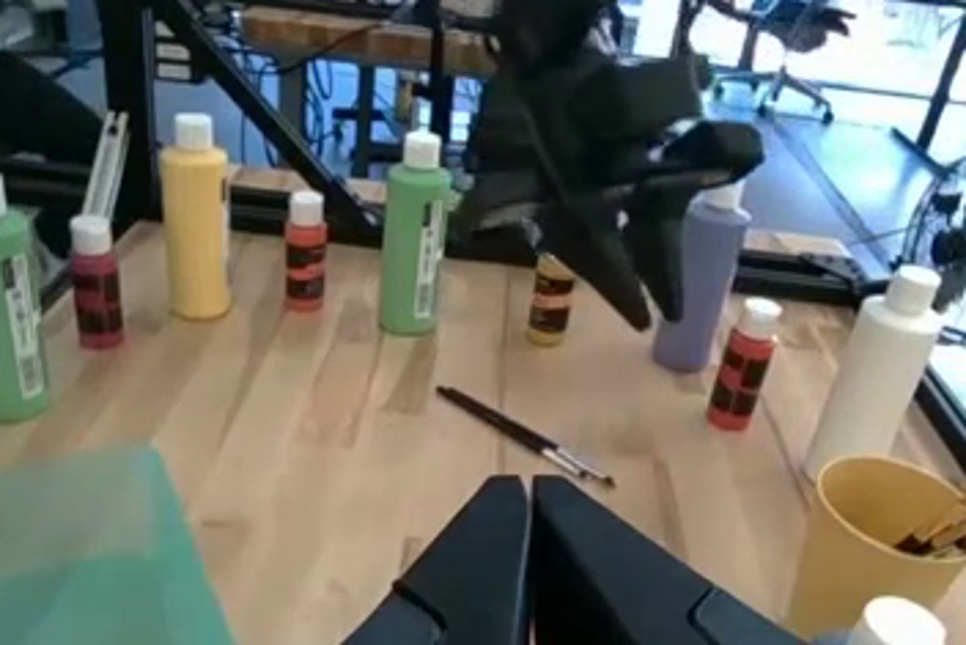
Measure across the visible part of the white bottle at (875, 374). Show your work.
Physical size: about 4.7 cm
Edge pixels: (840, 361), (911, 389)
Size in pixels = sqrt((911 - 840)^2 + (389 - 361)^2) = 76 px
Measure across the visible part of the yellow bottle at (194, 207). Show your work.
Physical size: about 16.2 cm
Edge pixels: (191, 113), (199, 319)
Size in pixels = sqrt((199 - 191)^2 + (319 - 113)^2) = 206 px
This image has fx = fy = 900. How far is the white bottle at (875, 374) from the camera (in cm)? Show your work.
Depth = focal length * physical size / size in pixels = 900 * 4.7 / 76 = 55.7 cm
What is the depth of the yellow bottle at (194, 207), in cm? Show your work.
Depth = focal length * physical size / size in pixels = 900 * 16.2 / 206 = 70.8 cm
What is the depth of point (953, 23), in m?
4.075
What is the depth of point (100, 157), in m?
0.818
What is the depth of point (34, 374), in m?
0.589
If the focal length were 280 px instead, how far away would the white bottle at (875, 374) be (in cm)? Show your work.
Depth = focal length * physical size / size in pixels = 280 * 4.7 / 76 = 17.3 cm
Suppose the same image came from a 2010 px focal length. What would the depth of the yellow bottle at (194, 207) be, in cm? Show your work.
Depth = focal length * physical size / size in pixels = 2010 * 16.2 / 206 = 158.1 cm
